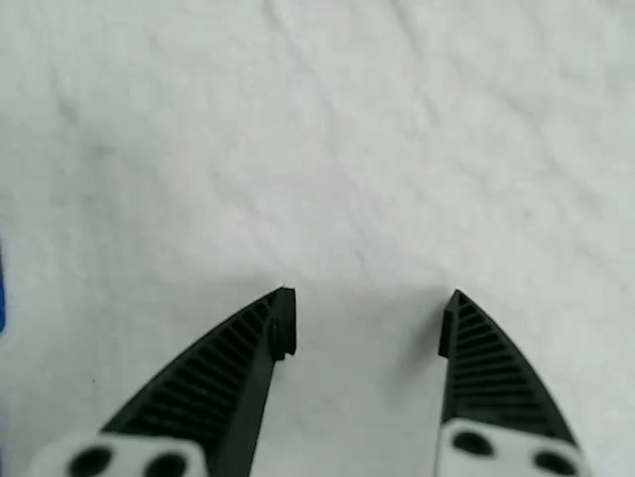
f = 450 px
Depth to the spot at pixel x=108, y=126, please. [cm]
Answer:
16 centimeters
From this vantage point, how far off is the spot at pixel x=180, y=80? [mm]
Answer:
152 millimeters
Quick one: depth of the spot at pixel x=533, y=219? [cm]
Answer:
13 centimeters
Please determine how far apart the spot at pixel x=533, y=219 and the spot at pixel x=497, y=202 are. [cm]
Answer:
1 centimeter
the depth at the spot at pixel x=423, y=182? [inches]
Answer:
6 inches
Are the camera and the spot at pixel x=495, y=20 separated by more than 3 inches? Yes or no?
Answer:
yes
